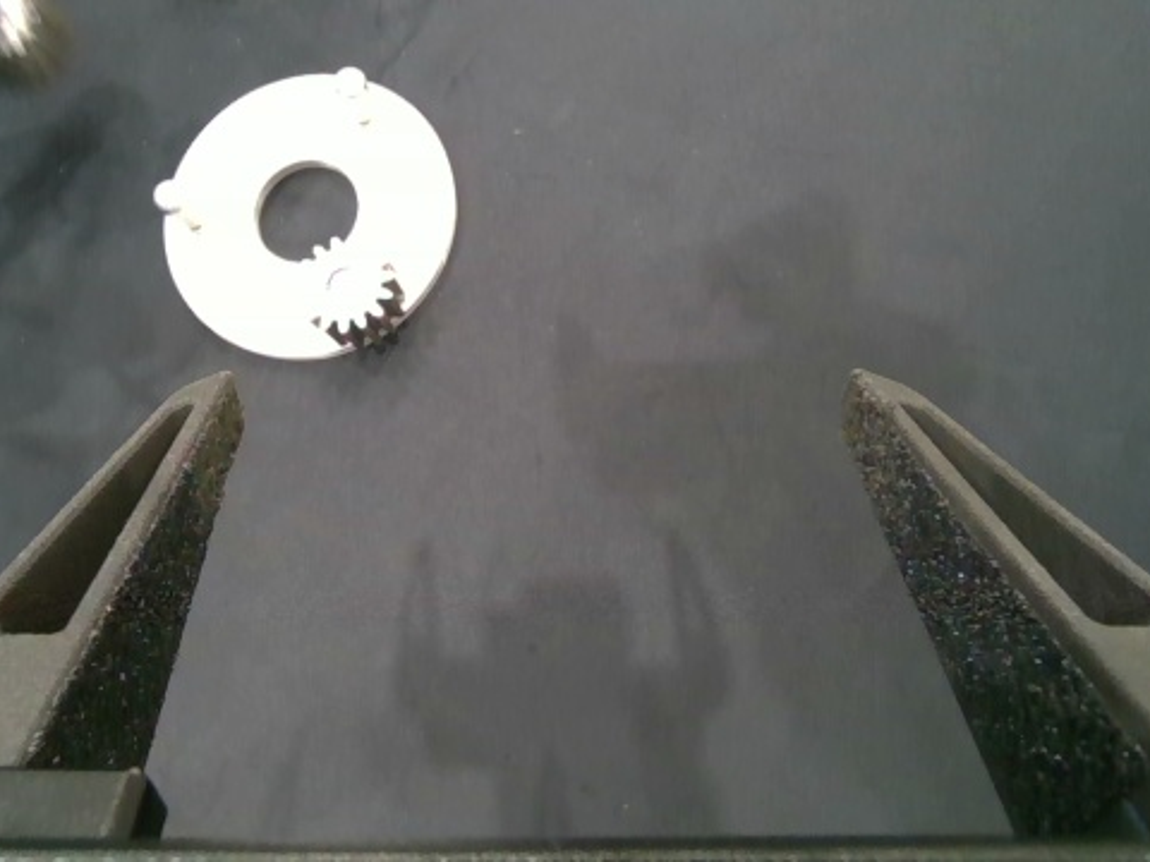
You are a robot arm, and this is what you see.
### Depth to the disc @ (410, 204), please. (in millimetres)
350

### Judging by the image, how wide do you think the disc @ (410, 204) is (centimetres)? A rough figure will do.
14

